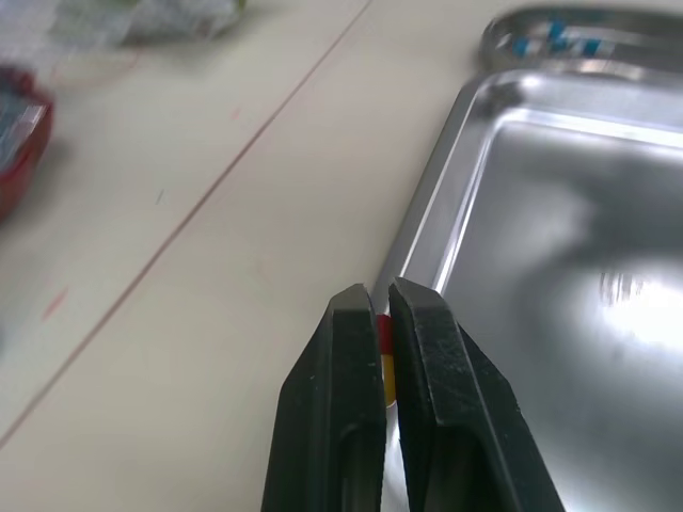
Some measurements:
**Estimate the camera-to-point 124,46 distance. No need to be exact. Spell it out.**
thirty-six centimetres

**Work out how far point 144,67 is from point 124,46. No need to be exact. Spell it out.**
four centimetres

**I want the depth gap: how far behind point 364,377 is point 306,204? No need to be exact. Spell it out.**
nineteen centimetres

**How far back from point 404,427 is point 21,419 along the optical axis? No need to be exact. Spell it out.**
twelve centimetres

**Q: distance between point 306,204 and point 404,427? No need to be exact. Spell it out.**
twenty centimetres

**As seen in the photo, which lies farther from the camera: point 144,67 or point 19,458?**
point 144,67

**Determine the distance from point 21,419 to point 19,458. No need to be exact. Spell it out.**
two centimetres

